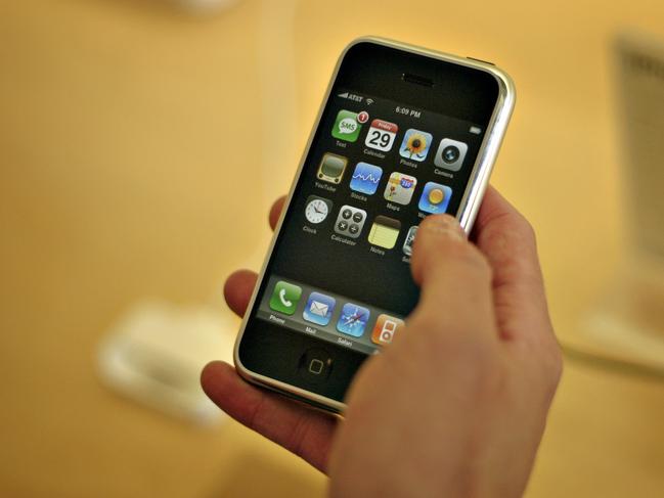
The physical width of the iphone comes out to 6.0 cm.
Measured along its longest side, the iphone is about 11.4 cm.
